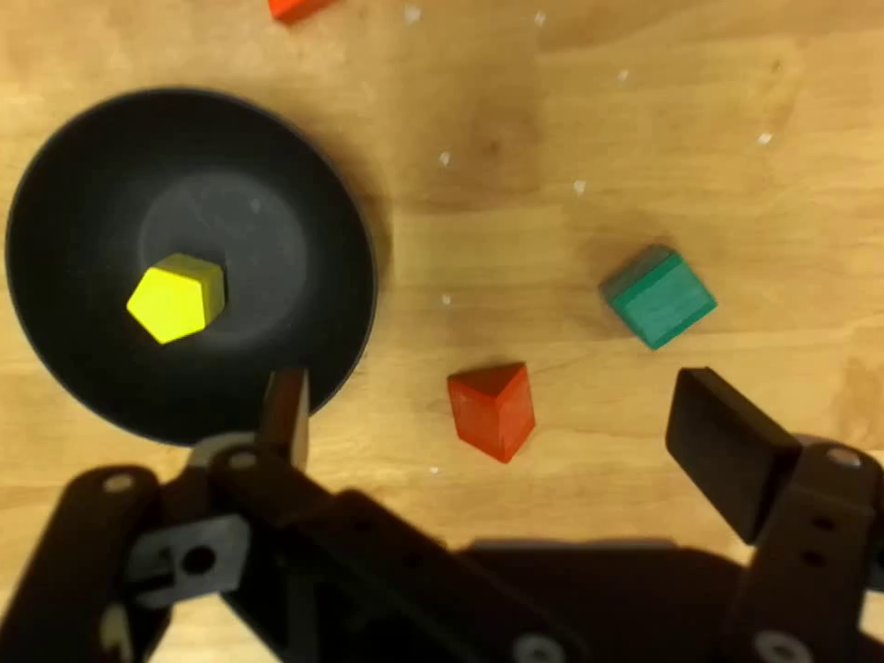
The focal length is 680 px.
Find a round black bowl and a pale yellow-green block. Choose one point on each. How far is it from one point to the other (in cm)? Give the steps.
Round black bowl: pixel (177, 173), depth ≈ 35.2 cm
Pale yellow-green block: pixel (177, 300), depth ≈ 33.0 cm
Offset in the image plane ≈ 6.8 cm
Depth offset = 35.2 - 33.0 = 2.2 cm
Distance = √(offset in the image plane² + depth offset²) = √(6.8² + 2.2²) = 7.1 cm
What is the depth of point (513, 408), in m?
0.365
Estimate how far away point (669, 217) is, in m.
0.360
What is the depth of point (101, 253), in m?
0.357
